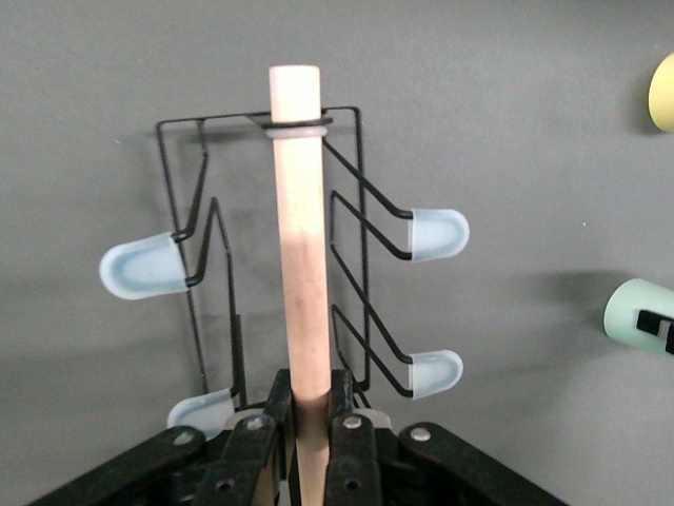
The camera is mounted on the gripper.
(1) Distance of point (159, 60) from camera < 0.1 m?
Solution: No.
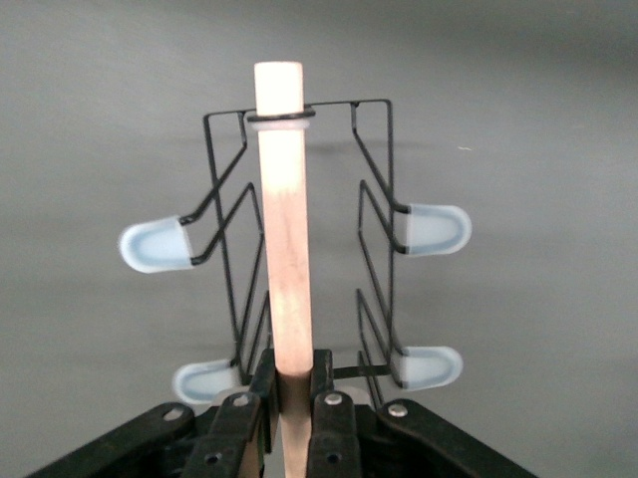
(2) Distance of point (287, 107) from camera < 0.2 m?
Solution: Yes.
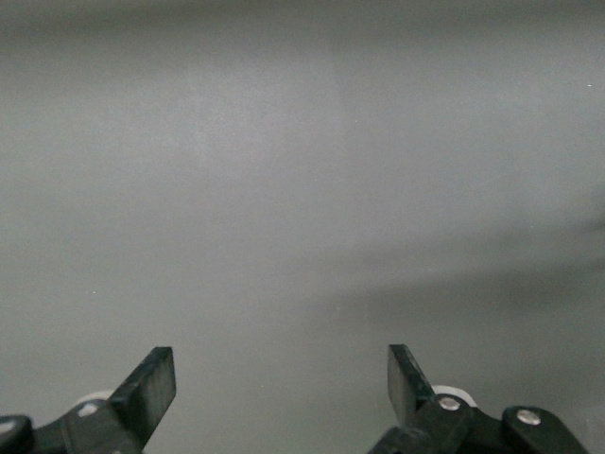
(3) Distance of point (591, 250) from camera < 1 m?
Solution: Yes.
